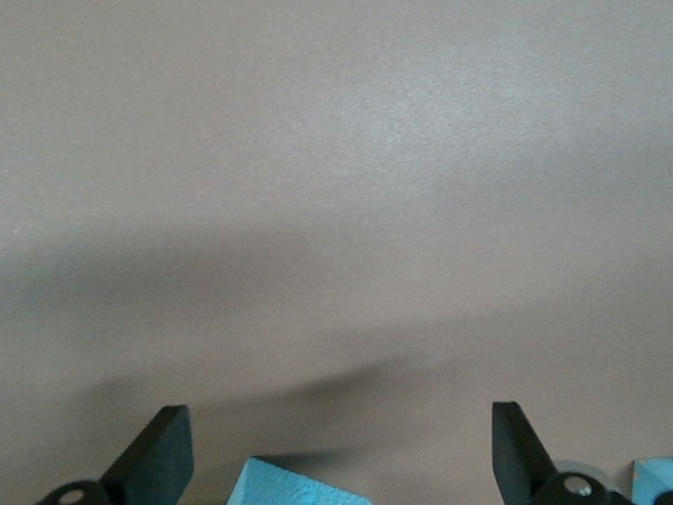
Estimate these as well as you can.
Counting only the direction the gripper points, the light blue block located at 277,504 is ahead of the jaw tips by 1.0 in.
Getting the TCP in line with the light blue block located at 277,504 takes 1.1 in left and 2.0 in down.
